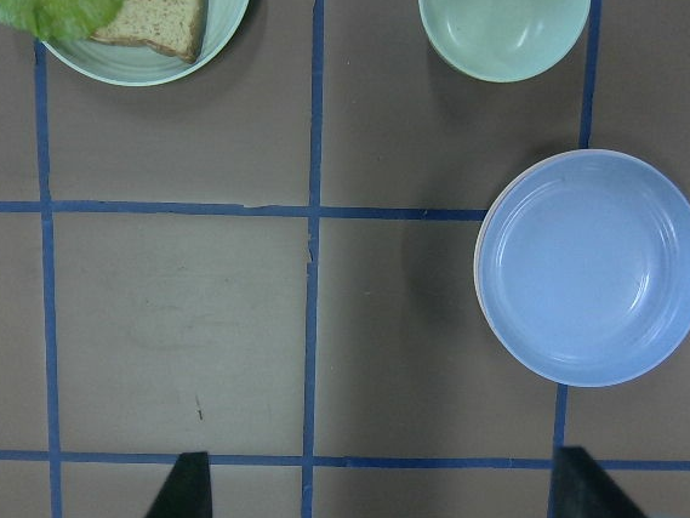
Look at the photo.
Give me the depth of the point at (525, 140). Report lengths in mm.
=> about 508 mm
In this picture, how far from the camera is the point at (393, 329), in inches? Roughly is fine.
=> about 21 in
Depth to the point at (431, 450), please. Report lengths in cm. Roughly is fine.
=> about 54 cm
